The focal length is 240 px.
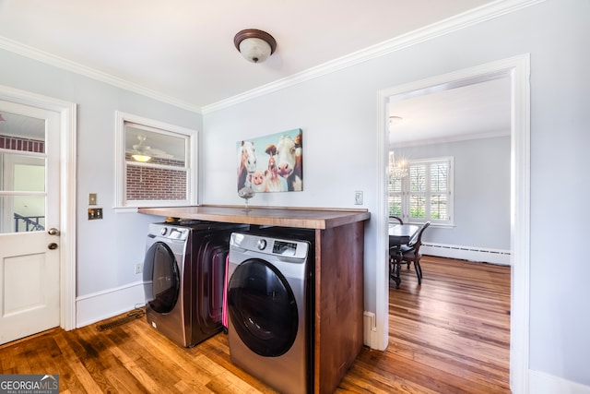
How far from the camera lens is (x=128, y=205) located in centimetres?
256

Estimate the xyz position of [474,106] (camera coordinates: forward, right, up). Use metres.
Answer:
(3.19, 2.39, 1.21)

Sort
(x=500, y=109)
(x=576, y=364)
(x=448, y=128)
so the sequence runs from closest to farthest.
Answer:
1. (x=576, y=364)
2. (x=500, y=109)
3. (x=448, y=128)

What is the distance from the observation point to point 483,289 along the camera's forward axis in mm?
3188

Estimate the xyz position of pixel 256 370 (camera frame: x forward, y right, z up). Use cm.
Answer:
(157, -25, -114)

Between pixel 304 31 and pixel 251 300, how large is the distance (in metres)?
1.89

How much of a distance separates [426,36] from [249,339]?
7.98ft

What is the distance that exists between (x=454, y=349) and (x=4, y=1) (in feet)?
12.9

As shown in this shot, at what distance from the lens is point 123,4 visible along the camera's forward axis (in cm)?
148

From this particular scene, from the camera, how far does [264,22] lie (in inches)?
64.1

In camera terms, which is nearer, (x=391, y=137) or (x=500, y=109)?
(x=500, y=109)

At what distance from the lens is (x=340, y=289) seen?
155 centimetres

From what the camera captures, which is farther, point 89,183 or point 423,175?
point 423,175

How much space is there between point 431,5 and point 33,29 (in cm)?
274

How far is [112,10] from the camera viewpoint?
5.02ft

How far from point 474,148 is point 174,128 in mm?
5282

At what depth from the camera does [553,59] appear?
1.37 m

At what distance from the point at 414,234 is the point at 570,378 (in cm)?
204

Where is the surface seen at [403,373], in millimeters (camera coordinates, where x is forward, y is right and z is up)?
(1647, 747, -1214)

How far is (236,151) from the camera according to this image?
2865mm

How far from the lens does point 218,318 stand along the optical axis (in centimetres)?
212

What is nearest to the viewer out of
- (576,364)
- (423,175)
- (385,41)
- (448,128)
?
(576,364)

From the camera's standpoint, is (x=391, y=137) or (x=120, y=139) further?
(x=391, y=137)
